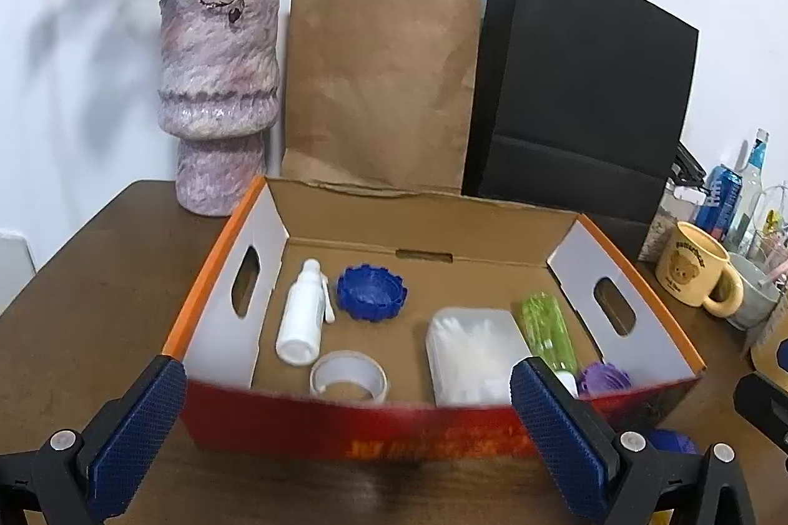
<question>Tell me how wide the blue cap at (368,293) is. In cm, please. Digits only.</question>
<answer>5.3</answer>
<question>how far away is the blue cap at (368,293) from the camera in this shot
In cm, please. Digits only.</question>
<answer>28.9</answer>
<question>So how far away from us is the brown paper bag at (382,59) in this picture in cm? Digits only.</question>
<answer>35.8</answer>
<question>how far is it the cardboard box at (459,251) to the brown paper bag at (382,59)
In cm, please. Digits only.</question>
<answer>20.9</answer>
